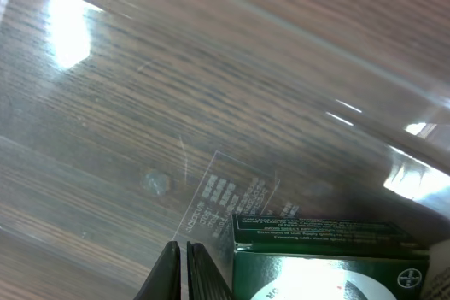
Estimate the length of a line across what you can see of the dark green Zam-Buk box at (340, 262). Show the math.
Physical span: about 6.2 cm
Edge pixels: (233, 261), (428, 264)
Span in pixels = sqrt((428 - 233)^2 + (264 - 261)^2) = 195 px
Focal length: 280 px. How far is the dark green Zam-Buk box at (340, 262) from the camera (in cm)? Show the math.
Distance from the camera = focal length * physical span / span in pixels = 280 * 6.2 / 195 = 8.9 cm
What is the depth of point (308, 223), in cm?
11.3
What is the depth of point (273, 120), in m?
0.11
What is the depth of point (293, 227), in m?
0.11
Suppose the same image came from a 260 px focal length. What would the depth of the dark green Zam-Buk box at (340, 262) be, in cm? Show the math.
Distance from the camera = focal length * physical span / span in pixels = 260 * 6.2 / 195 = 8.3 cm
